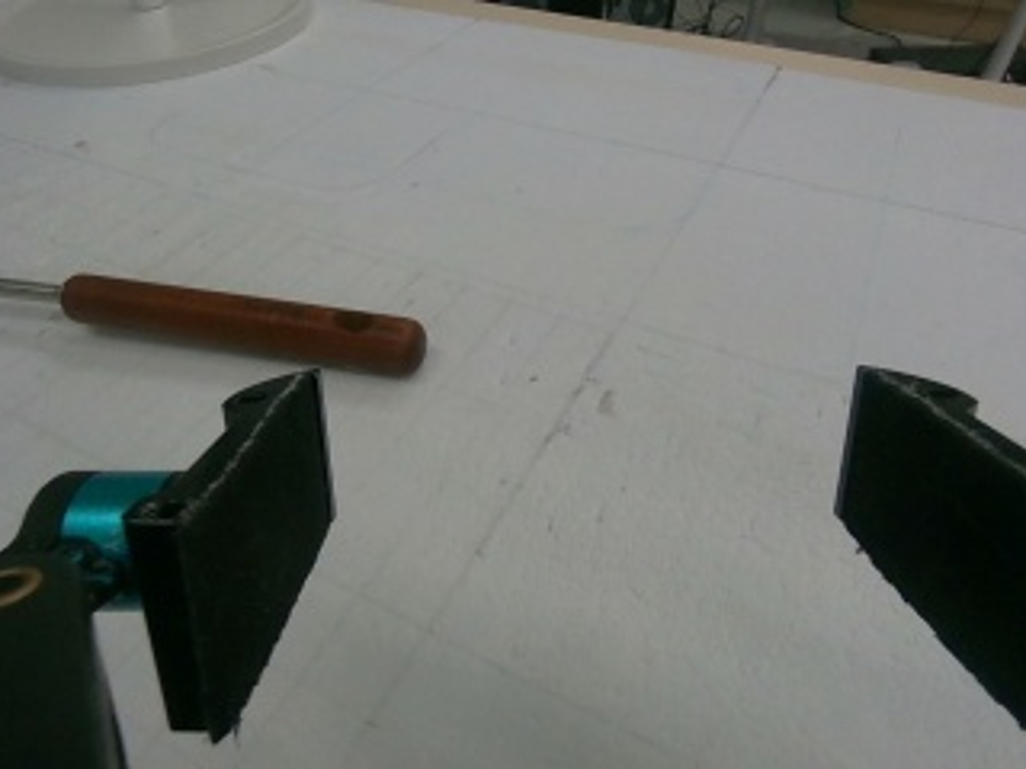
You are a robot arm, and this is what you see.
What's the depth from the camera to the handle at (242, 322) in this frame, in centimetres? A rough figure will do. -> 23 centimetres.
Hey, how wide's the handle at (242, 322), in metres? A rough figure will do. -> 0.02 metres.
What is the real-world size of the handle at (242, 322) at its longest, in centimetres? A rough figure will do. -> 13 centimetres.
